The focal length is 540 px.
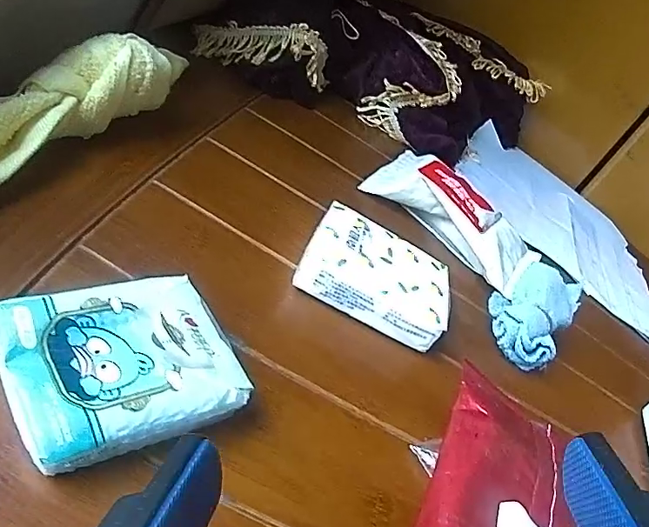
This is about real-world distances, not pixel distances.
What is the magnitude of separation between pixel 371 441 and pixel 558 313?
162mm

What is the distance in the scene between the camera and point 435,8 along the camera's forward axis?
62.0 centimetres

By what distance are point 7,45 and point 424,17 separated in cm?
47.0

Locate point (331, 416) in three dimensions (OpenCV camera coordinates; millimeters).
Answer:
(2, 60, 206)

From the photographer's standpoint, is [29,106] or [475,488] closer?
[475,488]

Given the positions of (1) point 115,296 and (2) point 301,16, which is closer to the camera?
(1) point 115,296

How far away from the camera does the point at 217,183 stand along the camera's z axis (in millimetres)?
277

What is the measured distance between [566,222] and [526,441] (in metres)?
0.399

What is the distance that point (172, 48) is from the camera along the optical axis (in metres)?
0.370

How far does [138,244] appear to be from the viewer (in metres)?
0.219

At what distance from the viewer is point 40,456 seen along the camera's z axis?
0.123 m

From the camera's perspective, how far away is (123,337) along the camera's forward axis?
162mm

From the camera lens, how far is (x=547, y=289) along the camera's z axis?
0.996ft

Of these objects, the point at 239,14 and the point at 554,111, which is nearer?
the point at 239,14

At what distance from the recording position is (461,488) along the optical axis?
0.174m

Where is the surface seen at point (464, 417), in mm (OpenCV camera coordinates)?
(56, 63, 206)

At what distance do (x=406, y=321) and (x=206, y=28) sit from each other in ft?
0.940
